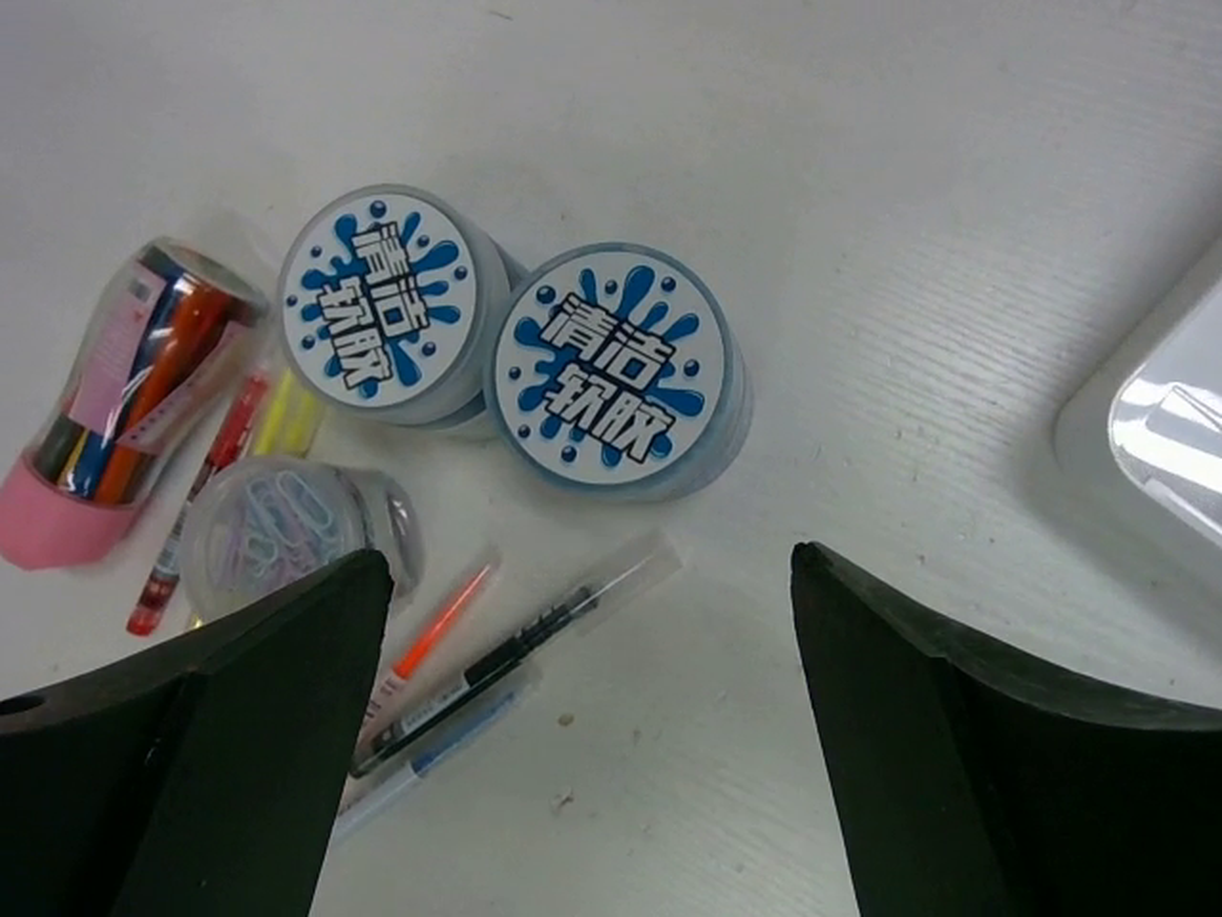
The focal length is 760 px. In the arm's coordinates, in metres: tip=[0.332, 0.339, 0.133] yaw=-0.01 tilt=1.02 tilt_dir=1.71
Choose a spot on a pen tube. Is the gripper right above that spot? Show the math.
Pen tube: at (646, 558)
Where the gripper would land: (675, 560)
Error right in the picture ≈ -0.010 m
Error up in the picture ≈ 0.000 m
Picture right, in the arm's axes = (cos(yaw), sin(yaw)) = (cos(-0.01), sin(-0.01)) = (1.000, -0.010)
Picture up, in the arm's axes = (-sin(yaw), cos(yaw)) = (0.010, 1.000)
Move = error right × picture right + error up × picture up = -0.010 × (1.000, -0.010) + 0.000 × (0.010, 1.000) = (-0.010, 0.000) m
New position = tip + move = (0.332, 0.339) + (-0.010, 0.000) = (0.322, 0.339) m
Distance to move = √((-0.010)² + 0.000²) = 0.010 m
Lined up (within 0.02 m)? 0.010 < 0.02, so yes
